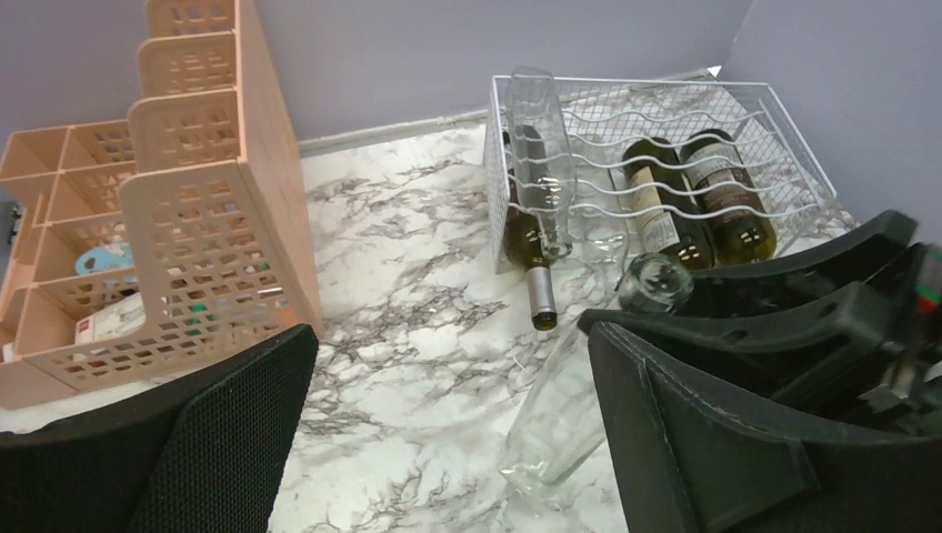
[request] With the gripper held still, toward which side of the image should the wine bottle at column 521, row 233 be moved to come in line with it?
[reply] Left.
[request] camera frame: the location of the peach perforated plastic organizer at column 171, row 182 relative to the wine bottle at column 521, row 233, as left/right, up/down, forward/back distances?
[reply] 26.0 cm left, 1.5 cm up and 24.5 cm back.
